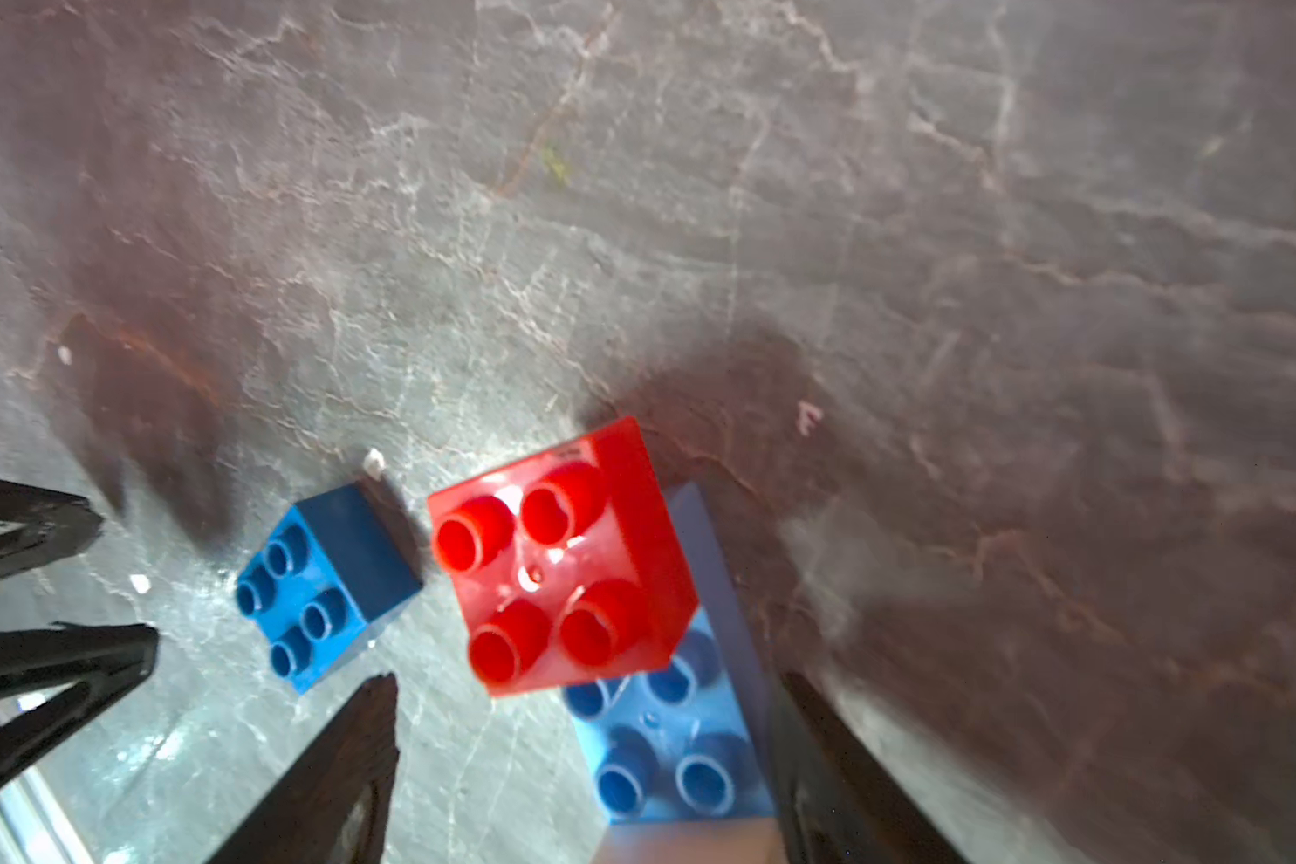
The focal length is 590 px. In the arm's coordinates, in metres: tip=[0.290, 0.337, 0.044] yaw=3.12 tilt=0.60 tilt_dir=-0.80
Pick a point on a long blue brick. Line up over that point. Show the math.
Long blue brick: pixel (671, 739)
Spot straight below the gripper: (604, 685)
Error right in the picture ≈ 0.011 m
Error up in the picture ≈ -0.008 m
Picture right, in the arm's axes = (cos(yaw), sin(yaw)) = (cos(3.12), sin(3.12)) = (-1.000, 0.022)
Picture up, in the arm's axes = (-sin(yaw), cos(yaw)) = (-0.022, -1.000)
Move = error right × picture right + error up × picture up = 0.011 × (-1.000, 0.022) + (-0.008) × (-0.022, -1.000) = (-0.011, 0.008) m
Goal = tip + move = (0.290, 0.337) + (-0.011, 0.008) = (0.279, 0.345) m
Distance to move = √((-0.011)² + 0.008²) = 0.014 m
Already lined up (within 0.02 m)? 0.014 < 0.02, so yes
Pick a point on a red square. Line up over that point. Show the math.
Red square: pixel (561, 558)
Spot straight below the gripper: (604, 685)
Error right in the picture ≈ -0.002 m
Error up in the picture ≈ 0.025 m
Picture right, in the arm's axes = (cos(yaw), sin(yaw)) = (cos(3.12), sin(3.12)) = (-1.000, 0.022)
Picture up, in the arm's axes = (-sin(yaw), cos(yaw)) = (-0.022, -1.000)
Move = error right × picture right + error up × picture up = -0.002 × (-1.000, 0.022) + 0.025 × (-0.022, -1.000) = (0.001, -0.025) m
Goal = tip + move = (0.290, 0.337) + (0.001, -0.025) = (0.291, 0.312) m
Distance to move = √(0.001² + (-0.025)²) = 0.025 m
Already lined up (within 0.02 m)? 0.025 ≥ 0.02, so no
